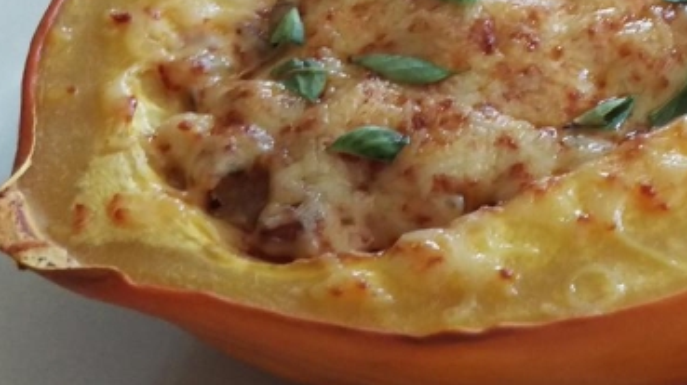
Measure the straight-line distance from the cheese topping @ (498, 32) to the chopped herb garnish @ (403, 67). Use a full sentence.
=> Between the cheese topping @ (498, 32) and the chopped herb garnish @ (403, 67), the distance is 0.016m.
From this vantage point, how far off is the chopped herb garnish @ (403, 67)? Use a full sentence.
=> The scene depth at the chopped herb garnish @ (403, 67) is 0.306m.
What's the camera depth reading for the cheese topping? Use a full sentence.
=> The camera sees the cheese topping at a depth of 0.310m.
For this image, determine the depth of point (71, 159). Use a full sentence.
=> The photo places point (71, 159) at a depth of 0.296m.
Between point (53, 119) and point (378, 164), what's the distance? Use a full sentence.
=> The segment joining point (53, 119) and point (378, 164) has a length of 0.049m.
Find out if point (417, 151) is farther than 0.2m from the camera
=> yes
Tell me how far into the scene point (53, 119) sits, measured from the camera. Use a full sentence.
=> Along the camera's viewing axis, point (53, 119) is 0.300m out.
